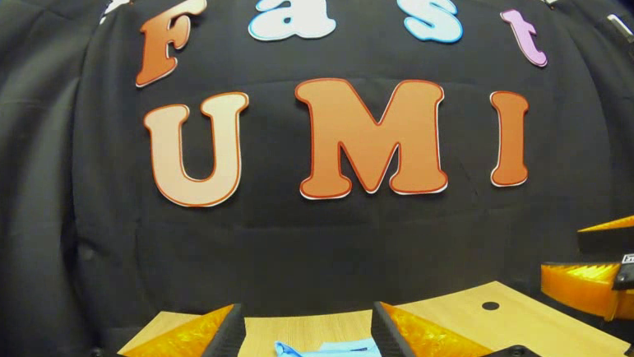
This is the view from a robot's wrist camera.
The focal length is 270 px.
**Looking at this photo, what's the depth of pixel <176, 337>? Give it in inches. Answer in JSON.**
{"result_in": 3.4}

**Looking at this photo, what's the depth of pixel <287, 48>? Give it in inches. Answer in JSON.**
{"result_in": 23.7}

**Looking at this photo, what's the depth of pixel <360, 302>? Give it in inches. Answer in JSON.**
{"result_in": 26.4}

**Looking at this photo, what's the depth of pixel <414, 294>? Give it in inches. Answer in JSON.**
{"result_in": 26.8}

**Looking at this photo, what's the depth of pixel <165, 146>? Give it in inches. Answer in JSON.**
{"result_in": 23.9}

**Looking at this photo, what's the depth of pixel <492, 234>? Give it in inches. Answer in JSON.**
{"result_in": 26.5}

